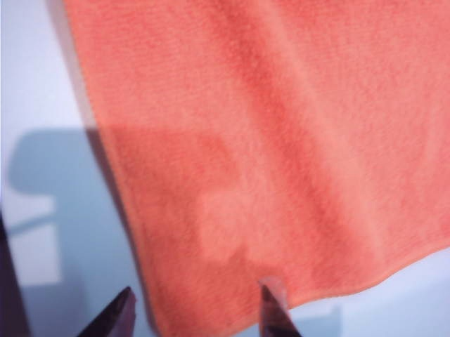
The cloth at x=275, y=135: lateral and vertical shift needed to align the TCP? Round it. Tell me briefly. You'd go 3cm right and 2cm up.
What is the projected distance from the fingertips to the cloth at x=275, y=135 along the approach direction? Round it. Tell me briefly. The cloth at x=275, y=135: 6cm.
